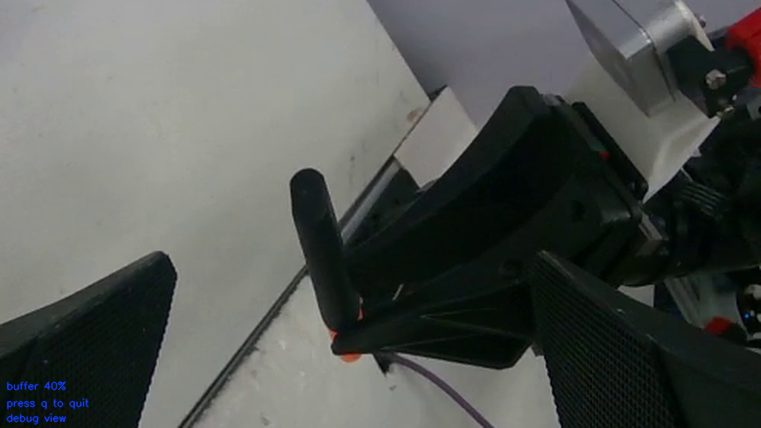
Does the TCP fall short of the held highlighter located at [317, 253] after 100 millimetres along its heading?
no
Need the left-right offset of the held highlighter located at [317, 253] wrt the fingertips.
The left/right displacement of the held highlighter located at [317, 253] relative to the tool tip is 13 millimetres left.
